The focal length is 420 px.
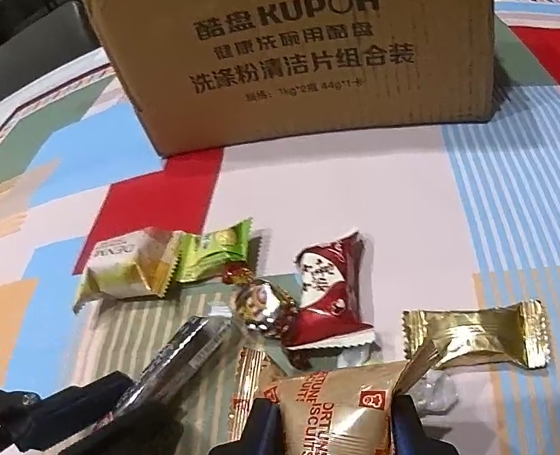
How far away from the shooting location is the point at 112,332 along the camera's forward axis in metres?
0.210

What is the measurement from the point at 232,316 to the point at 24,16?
6.686ft

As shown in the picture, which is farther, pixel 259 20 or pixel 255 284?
pixel 259 20

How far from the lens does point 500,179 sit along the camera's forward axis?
207 millimetres

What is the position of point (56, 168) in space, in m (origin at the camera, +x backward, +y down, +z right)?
(-0.376, -0.066, -0.224)

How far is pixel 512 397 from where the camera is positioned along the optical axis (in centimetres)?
13.1

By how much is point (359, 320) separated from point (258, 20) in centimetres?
16.8

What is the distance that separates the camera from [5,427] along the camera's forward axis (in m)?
0.124

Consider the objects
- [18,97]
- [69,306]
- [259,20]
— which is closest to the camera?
[259,20]

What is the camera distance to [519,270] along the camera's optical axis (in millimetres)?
166

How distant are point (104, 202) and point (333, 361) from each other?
21.7 centimetres

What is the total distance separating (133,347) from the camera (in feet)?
0.655

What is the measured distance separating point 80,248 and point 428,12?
26.0cm

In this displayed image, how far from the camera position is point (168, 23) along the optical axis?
0.722ft

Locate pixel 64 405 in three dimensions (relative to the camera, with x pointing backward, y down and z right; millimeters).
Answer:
(-141, 66, -89)

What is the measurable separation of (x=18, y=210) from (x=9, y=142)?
256mm

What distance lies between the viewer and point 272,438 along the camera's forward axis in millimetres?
94

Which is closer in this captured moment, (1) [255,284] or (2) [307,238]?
(1) [255,284]

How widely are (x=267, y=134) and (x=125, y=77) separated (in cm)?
10.3

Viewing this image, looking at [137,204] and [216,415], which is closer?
[216,415]

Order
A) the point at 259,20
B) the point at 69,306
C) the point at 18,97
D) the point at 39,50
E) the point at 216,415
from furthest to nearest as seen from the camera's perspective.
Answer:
1. the point at 39,50
2. the point at 18,97
3. the point at 69,306
4. the point at 259,20
5. the point at 216,415

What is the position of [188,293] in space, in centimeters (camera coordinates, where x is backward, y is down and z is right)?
(-21.2, 3.3, -4.8)

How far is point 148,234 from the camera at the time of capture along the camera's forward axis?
0.714 feet
